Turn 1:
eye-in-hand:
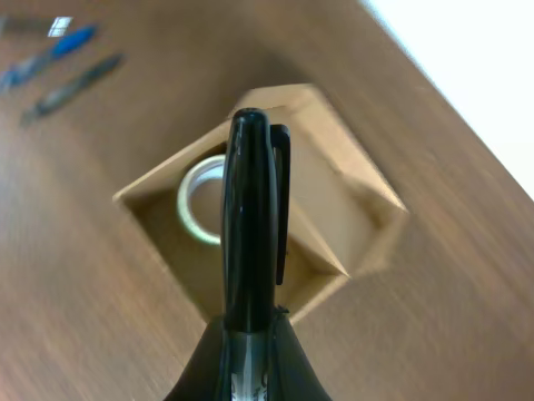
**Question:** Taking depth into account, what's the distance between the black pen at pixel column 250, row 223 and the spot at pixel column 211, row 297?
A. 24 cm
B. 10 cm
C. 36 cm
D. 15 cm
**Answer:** C

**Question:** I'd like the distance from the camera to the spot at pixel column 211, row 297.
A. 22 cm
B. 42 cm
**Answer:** B

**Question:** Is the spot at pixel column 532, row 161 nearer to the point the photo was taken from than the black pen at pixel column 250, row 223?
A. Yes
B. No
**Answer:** B

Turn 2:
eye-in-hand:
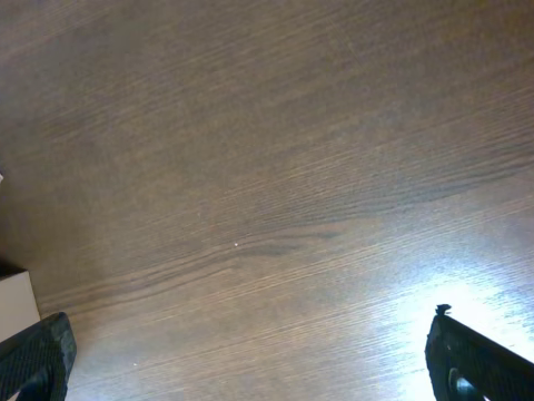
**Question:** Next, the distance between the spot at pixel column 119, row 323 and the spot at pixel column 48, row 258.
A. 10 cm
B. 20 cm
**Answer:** A

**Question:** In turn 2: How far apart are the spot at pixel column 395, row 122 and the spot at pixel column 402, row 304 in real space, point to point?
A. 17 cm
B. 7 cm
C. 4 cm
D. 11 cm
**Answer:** A

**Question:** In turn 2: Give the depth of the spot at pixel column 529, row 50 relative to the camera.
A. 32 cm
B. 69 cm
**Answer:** A

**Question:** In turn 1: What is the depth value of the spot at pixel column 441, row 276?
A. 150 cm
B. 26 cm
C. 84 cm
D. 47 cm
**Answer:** D

